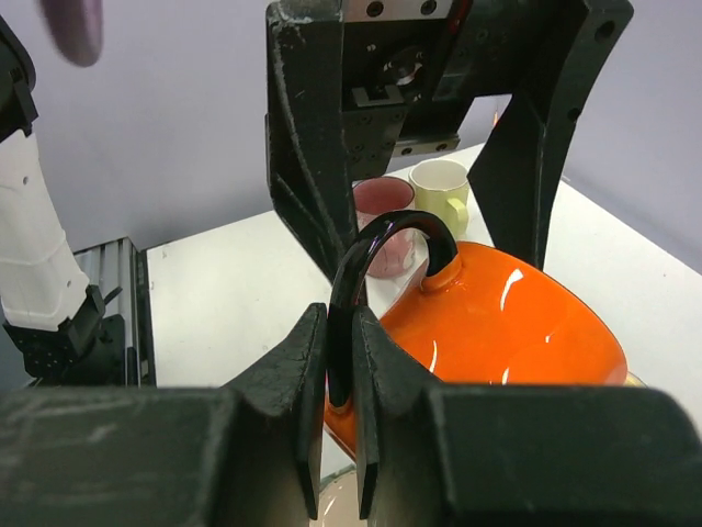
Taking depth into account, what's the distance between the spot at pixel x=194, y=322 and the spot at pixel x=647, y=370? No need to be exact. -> 558mm
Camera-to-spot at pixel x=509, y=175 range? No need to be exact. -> 194mm
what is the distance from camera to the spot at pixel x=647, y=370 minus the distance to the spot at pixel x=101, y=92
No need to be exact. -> -133mm
